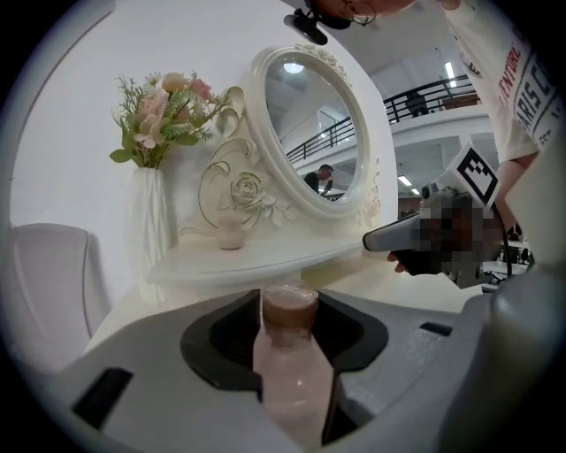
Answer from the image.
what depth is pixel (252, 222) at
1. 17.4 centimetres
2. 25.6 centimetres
2
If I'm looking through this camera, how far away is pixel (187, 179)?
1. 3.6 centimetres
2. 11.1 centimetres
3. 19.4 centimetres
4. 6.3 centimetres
3
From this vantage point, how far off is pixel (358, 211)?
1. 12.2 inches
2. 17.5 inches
2
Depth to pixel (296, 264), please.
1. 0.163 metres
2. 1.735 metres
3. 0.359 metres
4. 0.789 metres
1
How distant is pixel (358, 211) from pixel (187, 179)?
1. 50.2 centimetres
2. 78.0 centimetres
1
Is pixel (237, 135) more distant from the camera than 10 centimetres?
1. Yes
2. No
1
